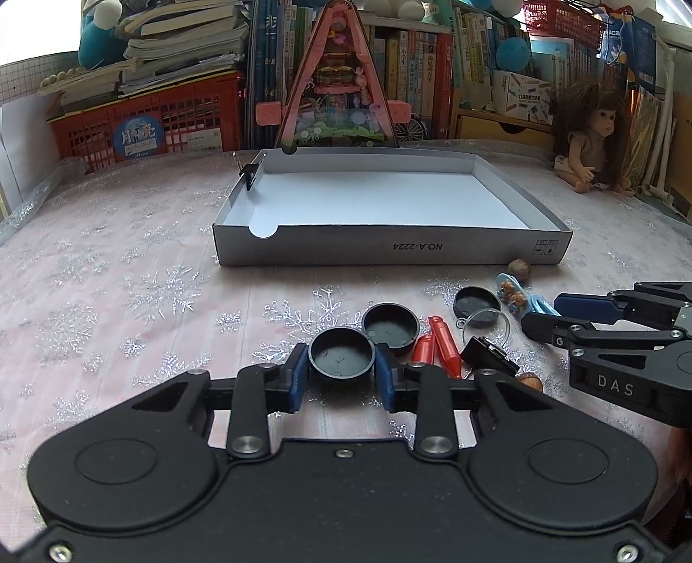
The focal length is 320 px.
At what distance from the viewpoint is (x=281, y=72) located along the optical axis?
444 millimetres

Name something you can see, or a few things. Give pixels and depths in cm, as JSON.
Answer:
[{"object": "pink toy house", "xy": [335, 87], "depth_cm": 39.4}, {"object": "black round cap", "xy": [342, 356], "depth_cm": 16.1}, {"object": "pink snowflake cloth", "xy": [108, 282], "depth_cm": 21.3}, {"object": "red basket", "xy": [147, 126], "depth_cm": 43.4}, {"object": "black binder clip", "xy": [489, 357], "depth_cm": 16.5}, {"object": "grey shallow box", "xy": [389, 251], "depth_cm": 23.5}]

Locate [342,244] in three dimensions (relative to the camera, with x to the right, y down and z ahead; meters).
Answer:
(-0.001, -0.020, 0.228)

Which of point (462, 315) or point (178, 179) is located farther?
point (178, 179)

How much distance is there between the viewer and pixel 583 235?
0.316 metres

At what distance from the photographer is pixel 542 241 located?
240 mm

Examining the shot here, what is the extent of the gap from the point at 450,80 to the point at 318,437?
0.580 m

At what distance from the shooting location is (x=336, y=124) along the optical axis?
42.3 centimetres

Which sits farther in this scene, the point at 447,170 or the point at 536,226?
the point at 447,170

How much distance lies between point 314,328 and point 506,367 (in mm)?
115

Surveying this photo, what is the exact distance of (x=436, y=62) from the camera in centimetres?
48.7

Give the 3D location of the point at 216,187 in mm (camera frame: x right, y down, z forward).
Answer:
(-158, -106, 368)

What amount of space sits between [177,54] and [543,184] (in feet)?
2.080

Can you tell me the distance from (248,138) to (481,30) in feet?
1.686

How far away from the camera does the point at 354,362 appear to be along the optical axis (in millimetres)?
159

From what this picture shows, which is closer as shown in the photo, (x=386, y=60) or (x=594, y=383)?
(x=594, y=383)

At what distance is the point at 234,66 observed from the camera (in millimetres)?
404

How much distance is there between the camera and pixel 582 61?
1.533 feet
